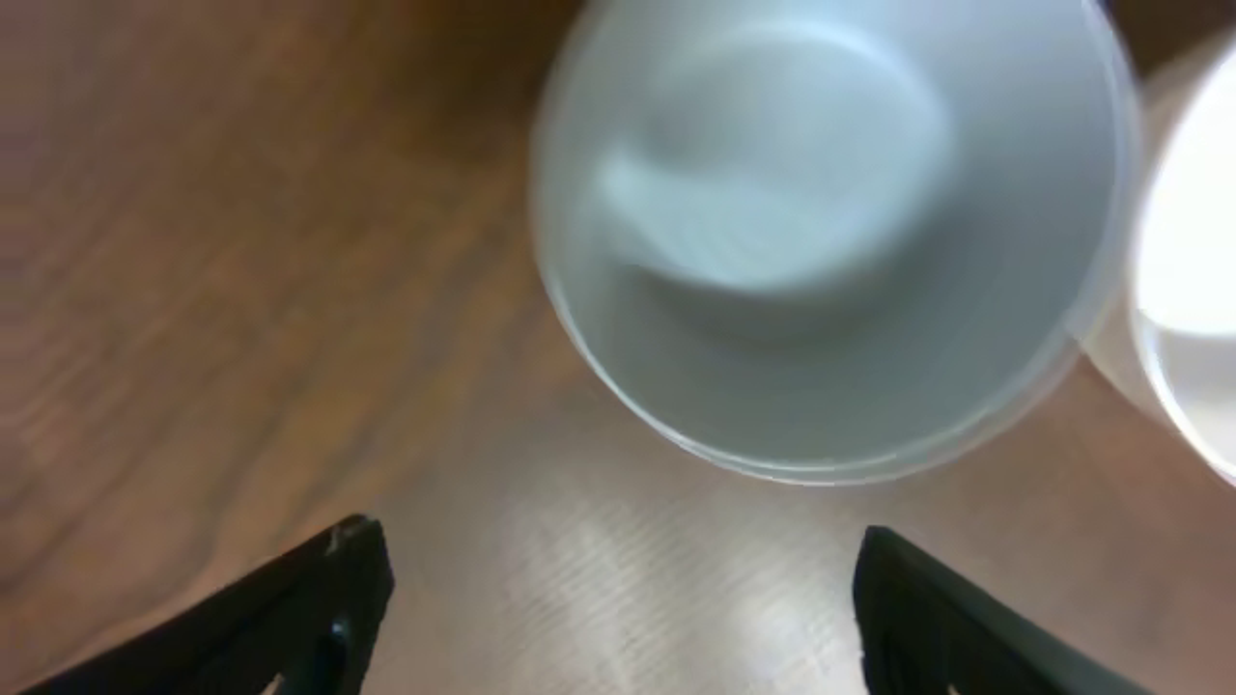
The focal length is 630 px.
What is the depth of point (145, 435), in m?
0.194
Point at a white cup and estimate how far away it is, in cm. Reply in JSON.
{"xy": [835, 182], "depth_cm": 17.0}
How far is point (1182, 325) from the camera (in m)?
0.173
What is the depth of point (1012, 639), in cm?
6.1
